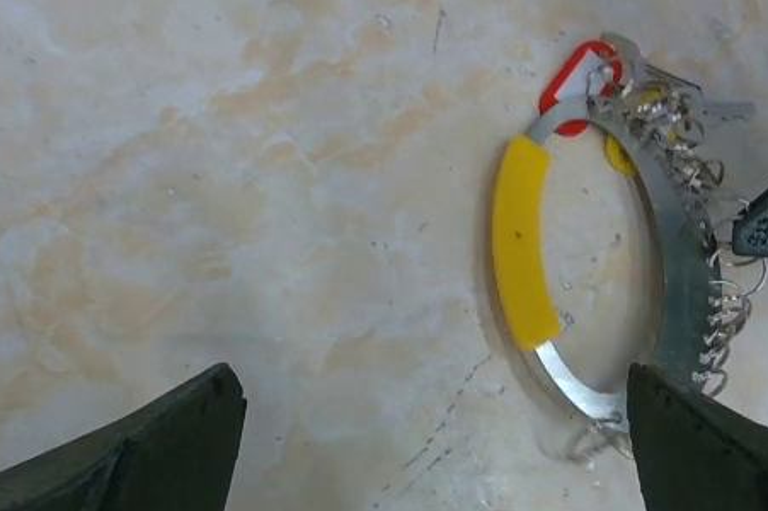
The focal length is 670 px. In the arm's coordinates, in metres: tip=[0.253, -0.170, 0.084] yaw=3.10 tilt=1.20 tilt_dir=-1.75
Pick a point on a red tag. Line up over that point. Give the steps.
Red tag: pixel (579, 75)
Going straight down, the gripper lands at: (368, 419)
Error right in the picture ≈ 0.081 m
Error up in the picture ≈ 0.139 m
Picture right, in the arm's axes = (cos(yaw), sin(yaw)) = (cos(3.10), sin(3.10)) = (-0.999, 0.042)
Picture up, in the arm's axes = (-sin(yaw), cos(yaw)) = (-0.042, -0.999)
Move = error right * picture right + error up * picture up = 0.081 * (-0.999, 0.042) + 0.139 * (-0.042, -0.999) = (-0.087, -0.135) m
Goal = tip + move = (0.253, -0.170) + (-0.087, -0.135) = (0.166, -0.305) m
Length of the move = sqrt((-0.087)^2 + (-0.135)^2) = 0.161 m
Lined up before moving (within 0.02 m)? 0.161 >= 0.02, so no
